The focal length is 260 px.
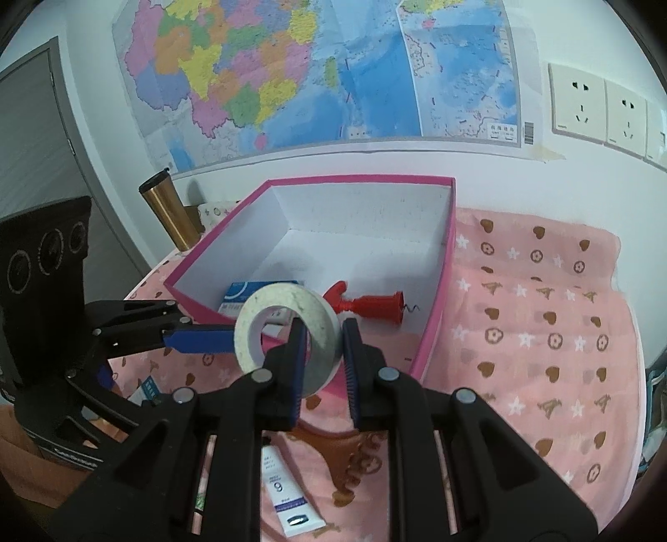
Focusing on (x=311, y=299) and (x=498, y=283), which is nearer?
(x=311, y=299)

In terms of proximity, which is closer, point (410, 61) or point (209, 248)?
point (410, 61)

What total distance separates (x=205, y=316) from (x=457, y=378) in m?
0.26

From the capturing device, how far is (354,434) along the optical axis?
0.19m

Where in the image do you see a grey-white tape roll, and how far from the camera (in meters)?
(250, 333), 0.129 meters

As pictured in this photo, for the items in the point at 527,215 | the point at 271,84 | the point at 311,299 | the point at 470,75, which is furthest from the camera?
the point at 271,84

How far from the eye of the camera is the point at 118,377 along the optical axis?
0.30 meters

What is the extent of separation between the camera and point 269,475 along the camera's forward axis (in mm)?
161

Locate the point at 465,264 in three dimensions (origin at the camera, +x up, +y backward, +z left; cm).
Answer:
(-0.2, -30.7, -18.9)

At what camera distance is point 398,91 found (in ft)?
0.83

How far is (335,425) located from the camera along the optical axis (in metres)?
0.20

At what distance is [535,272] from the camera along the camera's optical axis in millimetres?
263

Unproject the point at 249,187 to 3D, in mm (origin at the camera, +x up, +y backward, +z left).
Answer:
(157, -503, 156)

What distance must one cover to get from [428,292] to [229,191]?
18.57 inches

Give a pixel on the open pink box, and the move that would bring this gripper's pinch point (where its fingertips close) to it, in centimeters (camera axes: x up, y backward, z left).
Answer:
[358, 179], offset (14.7, -19.6, -4.4)

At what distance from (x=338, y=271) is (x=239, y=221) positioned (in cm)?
16.3

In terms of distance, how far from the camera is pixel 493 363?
0.653 feet

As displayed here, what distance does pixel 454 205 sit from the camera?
22.3 centimetres

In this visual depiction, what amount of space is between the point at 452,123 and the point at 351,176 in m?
0.15

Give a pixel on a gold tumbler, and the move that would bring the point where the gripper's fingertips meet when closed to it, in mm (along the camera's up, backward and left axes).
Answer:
[166, 212], offset (149, -361, 354)
